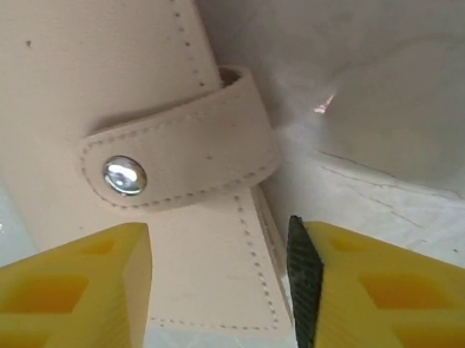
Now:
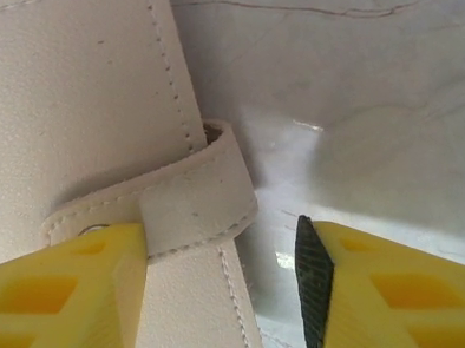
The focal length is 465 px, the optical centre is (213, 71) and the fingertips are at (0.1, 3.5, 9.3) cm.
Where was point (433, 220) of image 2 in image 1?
out of view
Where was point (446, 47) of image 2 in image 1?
out of view
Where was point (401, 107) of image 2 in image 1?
[446, 40]
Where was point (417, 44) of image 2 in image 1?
out of view
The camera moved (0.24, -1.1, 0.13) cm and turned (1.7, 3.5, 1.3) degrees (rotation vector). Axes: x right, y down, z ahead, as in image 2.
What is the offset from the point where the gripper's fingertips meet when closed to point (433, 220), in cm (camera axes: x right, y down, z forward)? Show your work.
Match in image 1: out of view, so can't triangulate
Depth ≈ 9.5 cm
Right of the camera = (x − centre x) × depth ÷ focal length = (433 − 213) × 9.5 ÷ 465 = 4.5 cm
Down from the camera = (y − centre y) × depth ÷ focal length = (220 − 71) × 9.5 ÷ 465 = 3.0 cm
Offset = (right, down, depth) − fingertips = (4.5, 3.0, 9.5) − (0.1, 3.5, 9.3) = (4.4, -0.5, 0.2) cm
Is that point where the fingertips would close? maybe
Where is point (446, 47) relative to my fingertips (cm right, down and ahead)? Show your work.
Match in image 1: out of view, so can't triangulate
Depth ≈ 8.0 cm
Right of the camera = (x − centre x) × depth ÷ focal length = (446 − 213) × 8.0 ÷ 465 = 4.0 cm
Down from the camera = (y − centre y) × depth ÷ focal length = (47 − 71) × 8.0 ÷ 465 = -0.4 cm
Offset = (right, down, depth) − fingertips = (4.0, -0.4, 8.0) − (0.1, 3.5, 9.3) = (3.9, -3.9, -1.3) cm
Is that point where the fingertips would close? no
